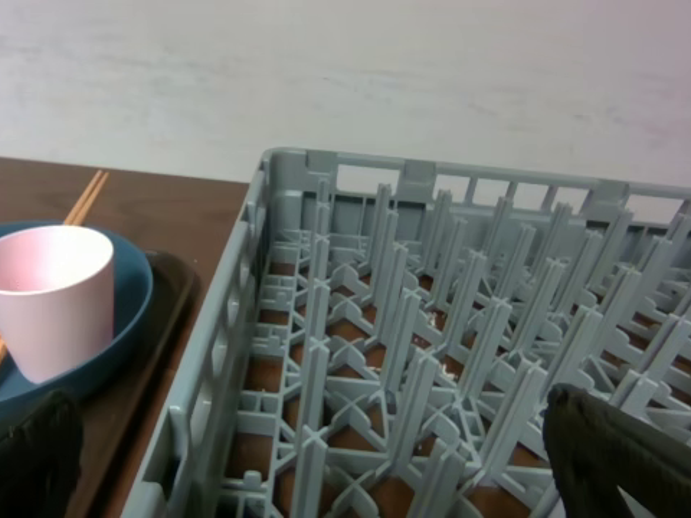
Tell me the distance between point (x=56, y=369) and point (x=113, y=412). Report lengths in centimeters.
Just about 4.3 cm.

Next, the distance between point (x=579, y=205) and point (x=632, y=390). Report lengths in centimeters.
I'd say 24.8 cm.

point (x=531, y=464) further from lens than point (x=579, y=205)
no

